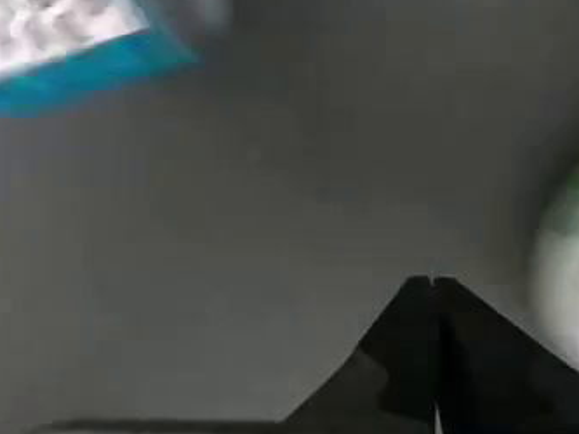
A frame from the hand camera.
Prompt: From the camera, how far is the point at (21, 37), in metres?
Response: 0.124 metres

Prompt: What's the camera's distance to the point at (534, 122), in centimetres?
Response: 13.2 centimetres

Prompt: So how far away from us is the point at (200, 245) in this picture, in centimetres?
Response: 14.3 centimetres

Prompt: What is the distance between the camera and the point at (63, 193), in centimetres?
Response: 13.7 centimetres

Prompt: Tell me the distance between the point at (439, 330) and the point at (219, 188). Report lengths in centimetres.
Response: 7.2 centimetres

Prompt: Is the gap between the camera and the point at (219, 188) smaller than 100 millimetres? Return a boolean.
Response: false

